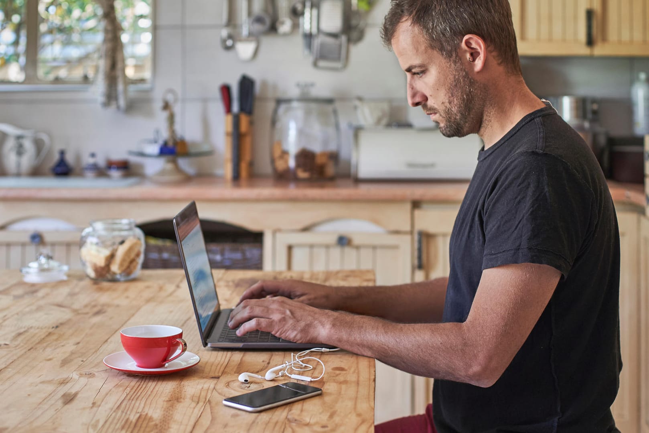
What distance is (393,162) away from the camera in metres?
2.90

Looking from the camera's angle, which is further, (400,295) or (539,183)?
(400,295)

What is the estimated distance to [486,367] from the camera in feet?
3.39

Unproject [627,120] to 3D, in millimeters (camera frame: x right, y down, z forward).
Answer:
(1400, -445, 3166)

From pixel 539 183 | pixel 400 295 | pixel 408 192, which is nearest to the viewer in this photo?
pixel 539 183

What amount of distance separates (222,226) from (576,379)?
1.79m

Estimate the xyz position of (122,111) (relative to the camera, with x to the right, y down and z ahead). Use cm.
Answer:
(-96, -50, 327)

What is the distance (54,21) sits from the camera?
333 cm

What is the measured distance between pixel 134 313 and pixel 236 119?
1.80 metres

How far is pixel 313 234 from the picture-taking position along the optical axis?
8.50 feet

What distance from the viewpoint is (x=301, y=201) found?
2.59 meters

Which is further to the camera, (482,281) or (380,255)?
(380,255)

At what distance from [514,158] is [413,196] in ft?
4.87

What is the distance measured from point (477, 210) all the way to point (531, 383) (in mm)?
302

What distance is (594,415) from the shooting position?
1149 mm

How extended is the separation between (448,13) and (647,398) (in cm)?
182

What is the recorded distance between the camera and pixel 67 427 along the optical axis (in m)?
0.81

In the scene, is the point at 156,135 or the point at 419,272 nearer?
the point at 419,272

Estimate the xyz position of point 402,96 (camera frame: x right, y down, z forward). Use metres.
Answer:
(0.36, -0.56, 3.19)

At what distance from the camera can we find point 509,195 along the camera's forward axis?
1051 millimetres

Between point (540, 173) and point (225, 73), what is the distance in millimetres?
2409

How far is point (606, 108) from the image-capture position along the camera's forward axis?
10.4ft

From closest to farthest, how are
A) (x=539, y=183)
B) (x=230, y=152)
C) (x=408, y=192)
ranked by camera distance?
(x=539, y=183) → (x=408, y=192) → (x=230, y=152)
